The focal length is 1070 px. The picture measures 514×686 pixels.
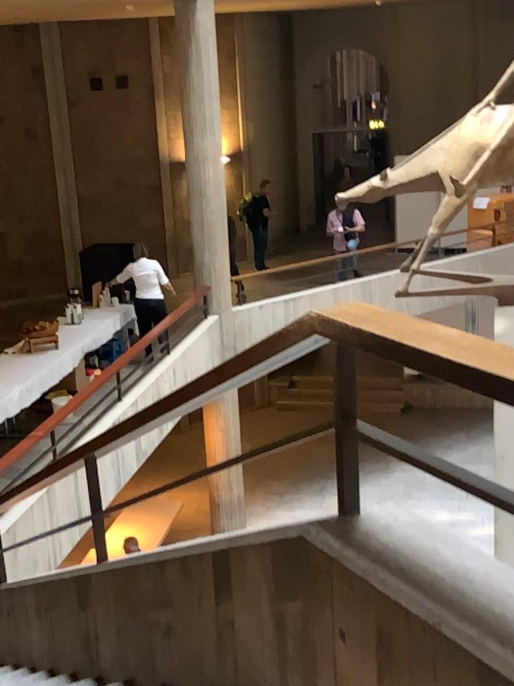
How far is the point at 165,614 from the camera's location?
119 inches

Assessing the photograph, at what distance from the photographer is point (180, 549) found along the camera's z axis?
2.80 meters

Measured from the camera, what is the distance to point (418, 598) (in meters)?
1.87

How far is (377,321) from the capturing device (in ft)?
6.41

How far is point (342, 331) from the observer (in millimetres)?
2002

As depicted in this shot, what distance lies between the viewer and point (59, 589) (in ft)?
12.8

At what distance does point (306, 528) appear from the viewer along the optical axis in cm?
228

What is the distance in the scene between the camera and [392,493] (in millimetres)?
2289

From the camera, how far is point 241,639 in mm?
2545
